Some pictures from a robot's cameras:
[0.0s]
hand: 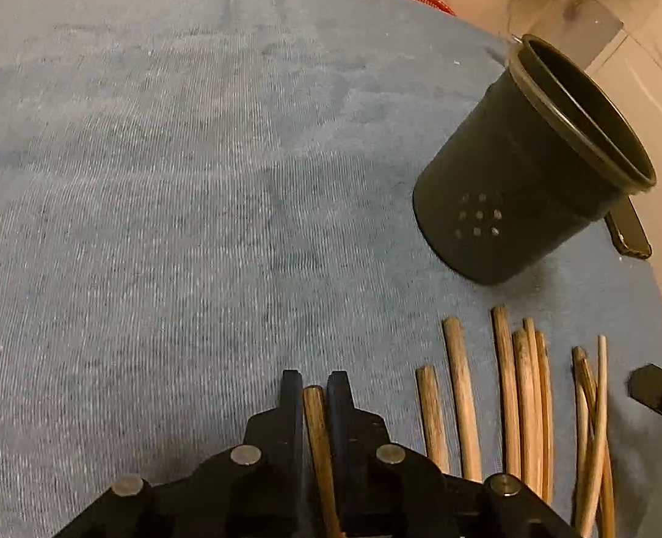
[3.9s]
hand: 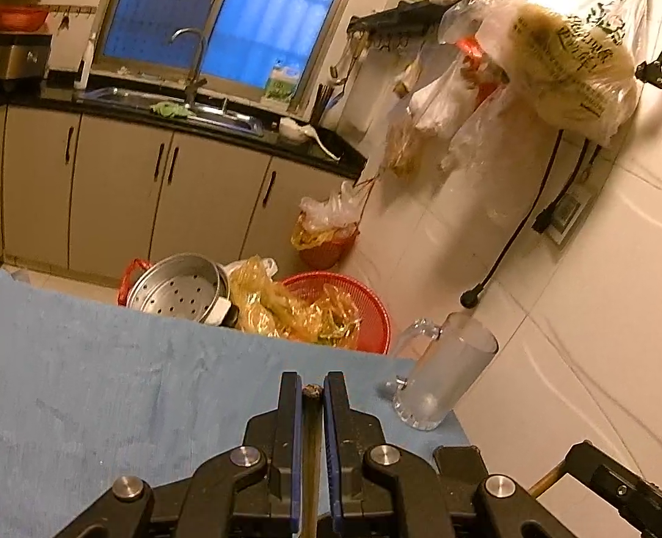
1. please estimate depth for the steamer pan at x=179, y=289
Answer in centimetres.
From the lens, the steamer pan at x=179, y=289 is about 80.3 cm away.
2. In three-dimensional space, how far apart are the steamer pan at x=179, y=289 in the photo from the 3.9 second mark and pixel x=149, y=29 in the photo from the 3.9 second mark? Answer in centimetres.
The segment joining the steamer pan at x=179, y=289 in the photo from the 3.9 second mark and pixel x=149, y=29 in the photo from the 3.9 second mark has a length of 148.7 cm.
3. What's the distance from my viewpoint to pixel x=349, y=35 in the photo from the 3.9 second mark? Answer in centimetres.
The z-distance from the camera to pixel x=349, y=35 in the photo from the 3.9 second mark is 152.6 cm.
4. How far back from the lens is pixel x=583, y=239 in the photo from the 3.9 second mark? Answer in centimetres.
Looking through the camera, pixel x=583, y=239 in the photo from the 3.9 second mark is about 49.1 cm away.
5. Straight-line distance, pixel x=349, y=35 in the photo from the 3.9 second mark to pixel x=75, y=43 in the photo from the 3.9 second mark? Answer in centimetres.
Measured in 3D, the distance from pixel x=349, y=35 in the photo from the 3.9 second mark to pixel x=75, y=43 in the photo from the 3.9 second mark is 131.9 cm.
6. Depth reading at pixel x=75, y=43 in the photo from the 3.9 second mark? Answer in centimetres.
The distance from the camera to pixel x=75, y=43 in the photo from the 3.9 second mark is 123.1 cm.
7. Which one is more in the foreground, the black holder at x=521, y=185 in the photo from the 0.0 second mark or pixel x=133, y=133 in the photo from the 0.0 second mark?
Between pixel x=133, y=133 in the photo from the 0.0 second mark and the black holder at x=521, y=185 in the photo from the 0.0 second mark, the nearer to the camera turns out to be the black holder at x=521, y=185 in the photo from the 0.0 second mark.
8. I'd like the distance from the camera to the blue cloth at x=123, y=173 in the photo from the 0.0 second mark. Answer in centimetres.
Seen from the camera, the blue cloth at x=123, y=173 in the photo from the 0.0 second mark lies at a depth of 13.7 cm.
